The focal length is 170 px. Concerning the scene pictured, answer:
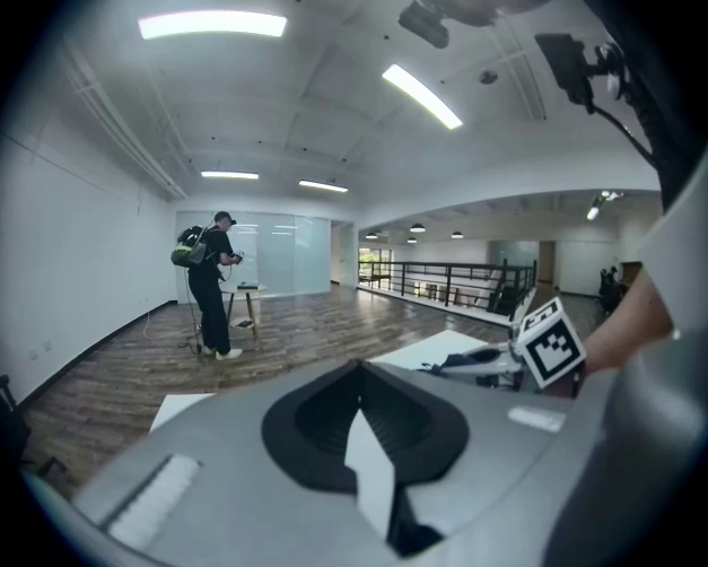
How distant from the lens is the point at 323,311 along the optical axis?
319.0cm

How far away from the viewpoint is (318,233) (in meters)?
4.703

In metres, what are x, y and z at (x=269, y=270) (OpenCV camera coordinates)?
(-2.174, -0.331, 4.089)

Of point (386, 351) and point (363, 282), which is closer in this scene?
point (386, 351)

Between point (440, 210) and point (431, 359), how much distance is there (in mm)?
3511

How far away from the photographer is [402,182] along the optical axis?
366.7cm

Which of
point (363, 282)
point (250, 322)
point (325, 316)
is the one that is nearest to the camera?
point (250, 322)

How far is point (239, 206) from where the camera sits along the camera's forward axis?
3.495m

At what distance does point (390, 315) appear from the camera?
299.7 cm

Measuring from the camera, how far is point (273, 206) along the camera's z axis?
3936 mm

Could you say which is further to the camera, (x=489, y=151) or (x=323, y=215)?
(x=323, y=215)

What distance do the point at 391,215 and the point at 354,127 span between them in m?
2.217

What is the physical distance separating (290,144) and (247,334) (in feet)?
12.307

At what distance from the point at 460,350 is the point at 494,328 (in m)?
2.652

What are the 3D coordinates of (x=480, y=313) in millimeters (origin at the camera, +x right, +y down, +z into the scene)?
(2380, 571, 2754)

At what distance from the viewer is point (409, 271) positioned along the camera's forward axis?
439.5 centimetres

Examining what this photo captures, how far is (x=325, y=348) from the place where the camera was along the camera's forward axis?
1.837 m

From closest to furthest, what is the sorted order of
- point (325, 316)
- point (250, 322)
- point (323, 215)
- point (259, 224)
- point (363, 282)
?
point (250, 322)
point (325, 316)
point (259, 224)
point (323, 215)
point (363, 282)

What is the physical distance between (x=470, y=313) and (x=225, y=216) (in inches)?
159.07

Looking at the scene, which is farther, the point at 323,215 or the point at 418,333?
the point at 323,215

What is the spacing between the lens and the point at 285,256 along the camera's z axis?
427.0 centimetres

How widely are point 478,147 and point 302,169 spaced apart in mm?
3902

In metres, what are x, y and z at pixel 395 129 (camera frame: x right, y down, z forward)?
(0.781, -2.868, 2.456)
